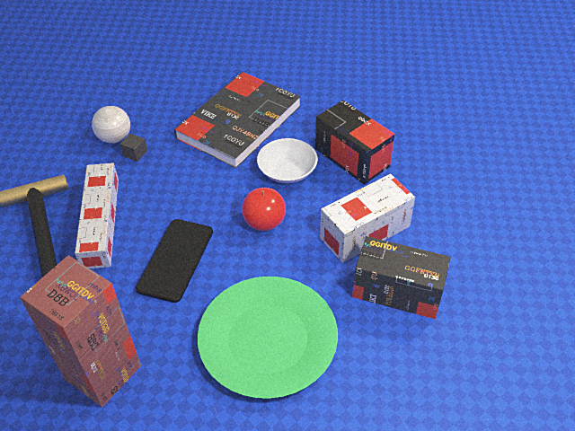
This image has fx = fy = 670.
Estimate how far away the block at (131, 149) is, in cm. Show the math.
Actual size ≈ 4.7 cm
Edge pixels: (124, 156), (143, 138)
Size in the image = √((143 - 124)² + (156 - 138)²) = 26 px
Distance = focal length · actual size / size in the image = 670 · 4.7 / 26 = 121.1 cm
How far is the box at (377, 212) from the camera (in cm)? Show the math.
Actual size ≈ 15.6 cm
Edge pixels: (322, 240), (413, 195)
Size in the image = √((413 - 322)² + (240 - 195)²) = 102 px
Distance = focal length · actual size / size in the image = 670 · 15.6 / 102 = 102.5 cm
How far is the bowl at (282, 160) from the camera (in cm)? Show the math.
Actual size ≈ 10.2 cm
Edge pixels: (257, 160), (316, 160)
Size in the image = 316 - 257 = 59 px
Distance = focal length · actual size / size in the image = 670 · 10.2 / 59 = 115.8 cm
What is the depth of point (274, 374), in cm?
90.7
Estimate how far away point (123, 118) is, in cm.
118.8
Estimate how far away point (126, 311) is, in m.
0.984
